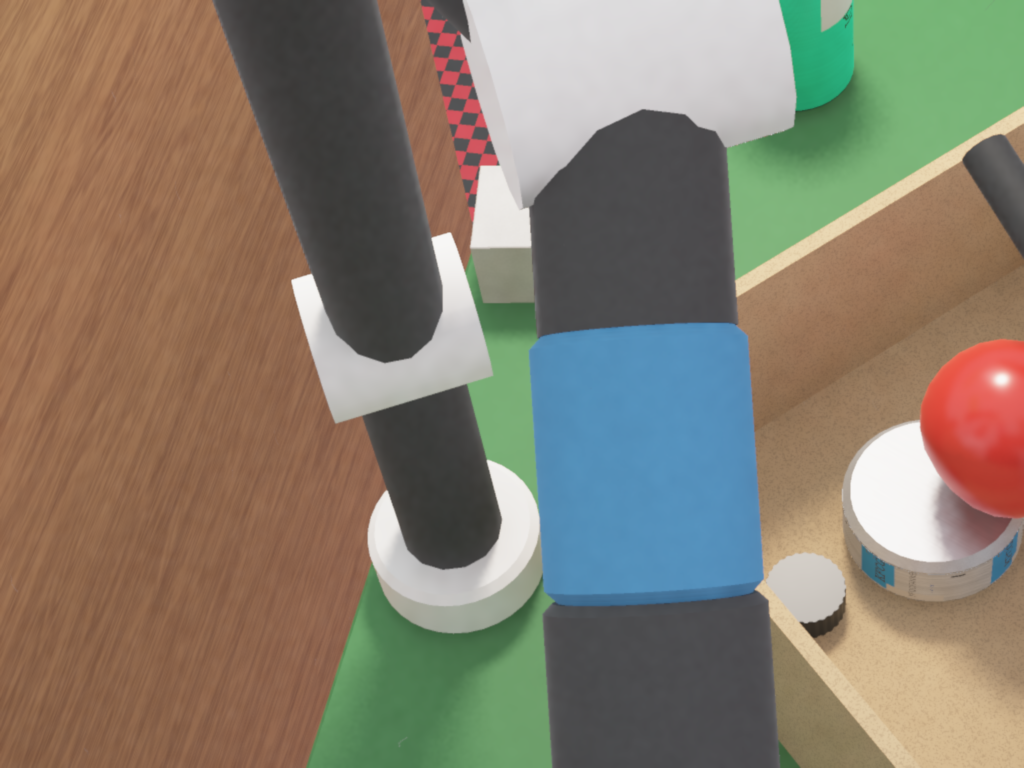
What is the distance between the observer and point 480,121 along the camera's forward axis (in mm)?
2475

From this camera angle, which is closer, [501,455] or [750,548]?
[750,548]

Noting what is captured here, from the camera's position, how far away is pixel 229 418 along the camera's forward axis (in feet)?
5.117

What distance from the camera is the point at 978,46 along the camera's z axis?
4.080ft

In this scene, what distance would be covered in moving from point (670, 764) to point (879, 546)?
53.6cm

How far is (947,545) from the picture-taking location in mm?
1025

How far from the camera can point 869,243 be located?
1.052 m

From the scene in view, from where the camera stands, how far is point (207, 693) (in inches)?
62.52

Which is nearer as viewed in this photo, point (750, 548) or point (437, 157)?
point (750, 548)

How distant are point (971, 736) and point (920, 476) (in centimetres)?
12.4

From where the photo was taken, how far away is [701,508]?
20.36 inches

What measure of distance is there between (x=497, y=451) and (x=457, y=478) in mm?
136

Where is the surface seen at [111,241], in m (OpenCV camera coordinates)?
(-0.240, -0.085, 1.335)

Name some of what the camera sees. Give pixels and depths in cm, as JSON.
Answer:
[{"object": "cap", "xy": [810, 591], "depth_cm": 104.3}]

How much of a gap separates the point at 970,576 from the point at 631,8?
22.57 inches

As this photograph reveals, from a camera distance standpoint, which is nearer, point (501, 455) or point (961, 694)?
point (961, 694)

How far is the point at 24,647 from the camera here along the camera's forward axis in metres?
1.292

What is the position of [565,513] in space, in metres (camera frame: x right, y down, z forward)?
(0.013, 0.031, 0.525)
